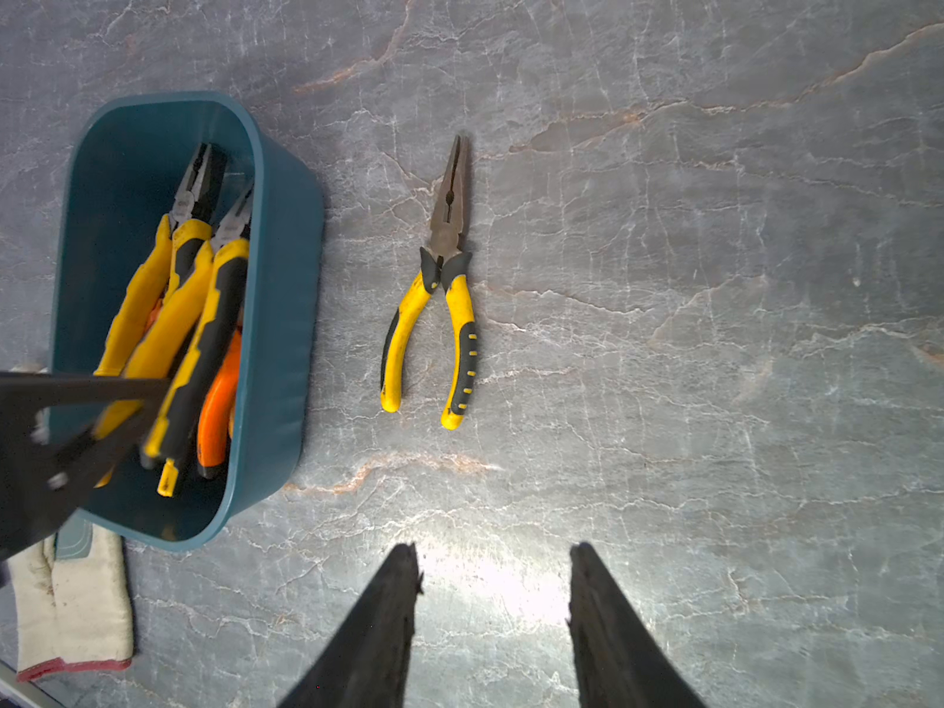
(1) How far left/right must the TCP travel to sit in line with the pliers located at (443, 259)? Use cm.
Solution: 2.8 cm to the left
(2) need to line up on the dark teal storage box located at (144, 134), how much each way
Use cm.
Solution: 23.1 cm to the left, 8.6 cm up
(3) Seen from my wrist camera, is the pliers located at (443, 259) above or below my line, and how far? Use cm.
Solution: 2.4 cm up
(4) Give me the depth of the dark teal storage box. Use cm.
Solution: 26.4 cm
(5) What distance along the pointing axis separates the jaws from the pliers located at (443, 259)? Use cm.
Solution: 17.1 cm
